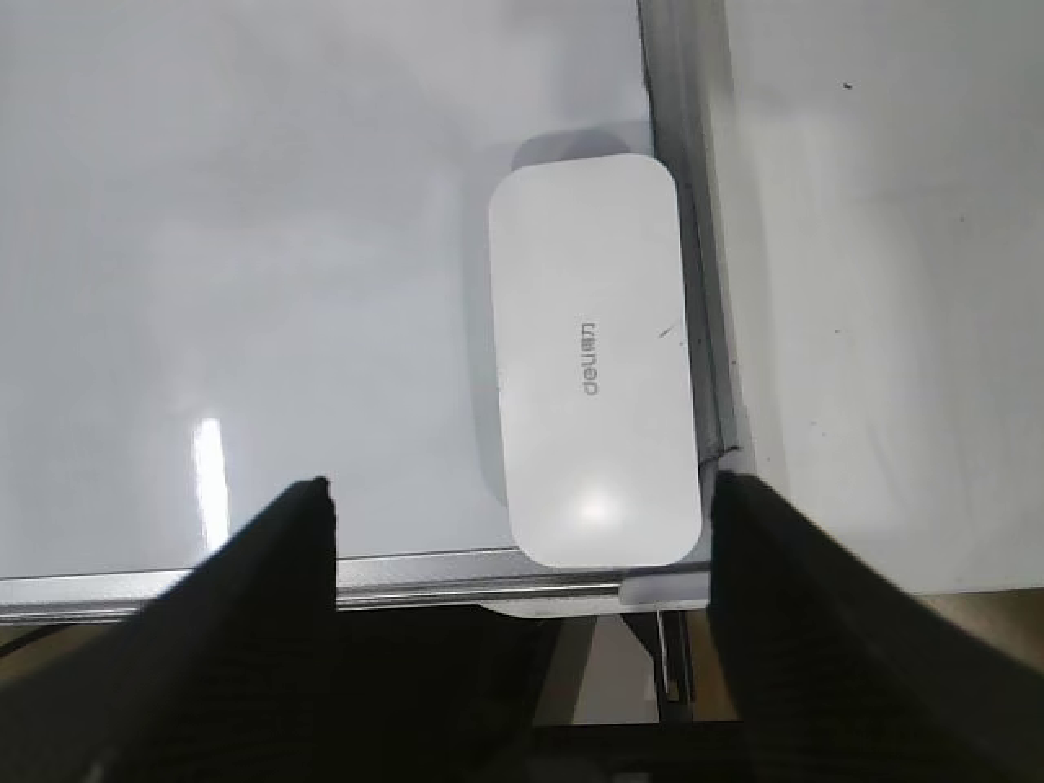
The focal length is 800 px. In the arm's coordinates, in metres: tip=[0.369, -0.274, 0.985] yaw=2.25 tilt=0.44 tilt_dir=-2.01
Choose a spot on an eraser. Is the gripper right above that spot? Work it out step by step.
Eraser: at (594, 361)
Going straight down, the gripper lands at: (596, 423)
Offset right in the picture ≈ -0.001 m
Offset up in the picture ≈ 0.020 m
Picture right, in the arm's axes = (cos(yaw), sin(yaw)) = (cos(2.25), sin(2.25)) = (-0.628, 0.778)
Picture up, in the arm's axes = (-sin(yaw), cos(yaw)) = (-0.778, -0.628)
Move = offset right × picture right + offset up × picture up = -0.001 × (-0.628, 0.778) + 0.020 × (-0.778, -0.628) = (-0.015, -0.013) m
Target = tip + move = (0.369, -0.274) + (-0.015, -0.013) = (0.354, -0.287) m
Distance to move = √((-0.015)² + (-0.013)²) = 0.01985 m
Lined up (within 0.02 m)? 0.01985 < 0.02, so yes
